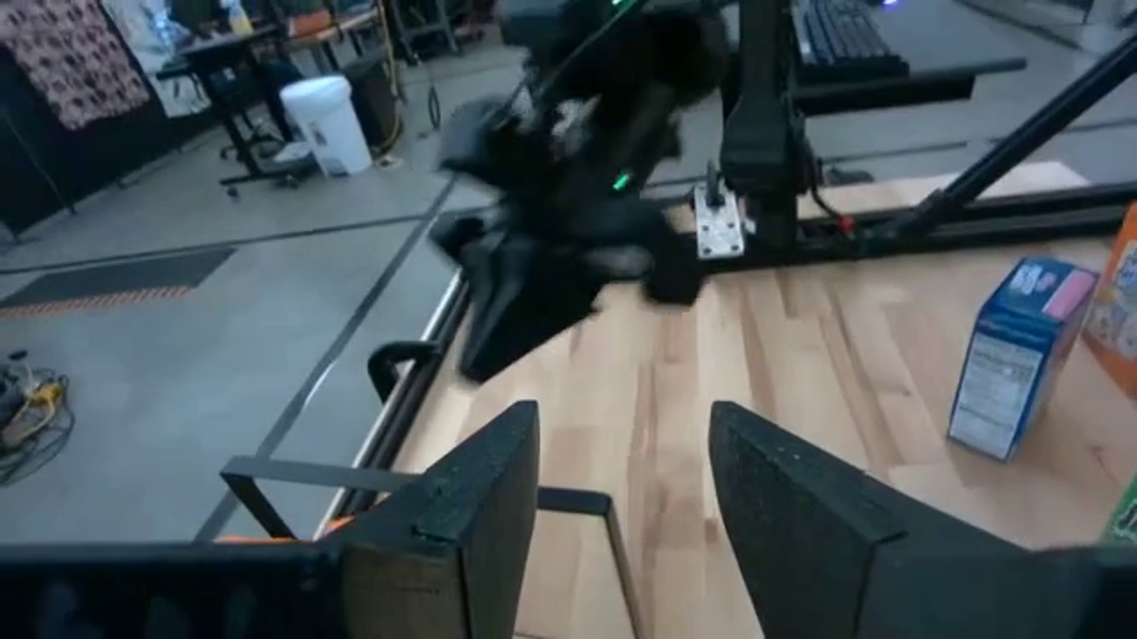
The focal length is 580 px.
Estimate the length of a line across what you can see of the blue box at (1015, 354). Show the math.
True span ~ 13.6 cm
Edge pixels: (979, 449), (1052, 260)
Apparent span = sqrt((1052 - 979)**2 + (449 - 260)**2) = 203 px
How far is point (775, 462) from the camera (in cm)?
7.8
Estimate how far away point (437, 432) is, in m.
0.54
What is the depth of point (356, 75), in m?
4.05
